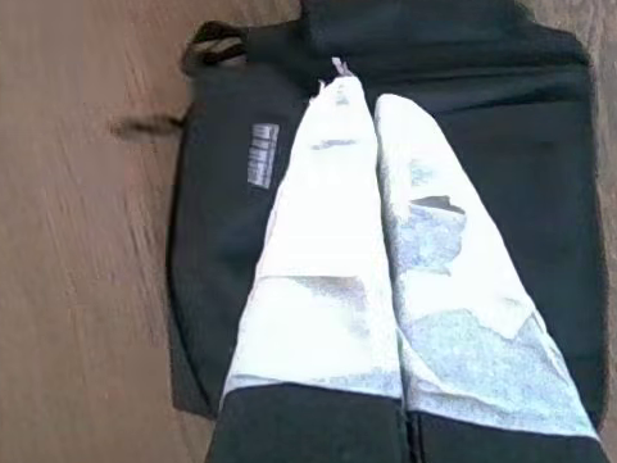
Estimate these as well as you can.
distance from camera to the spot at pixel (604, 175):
30 in
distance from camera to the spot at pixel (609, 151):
30 in
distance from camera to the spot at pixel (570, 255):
27 in
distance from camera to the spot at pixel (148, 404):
29 in
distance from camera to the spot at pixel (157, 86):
29 in
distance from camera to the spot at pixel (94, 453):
29 in
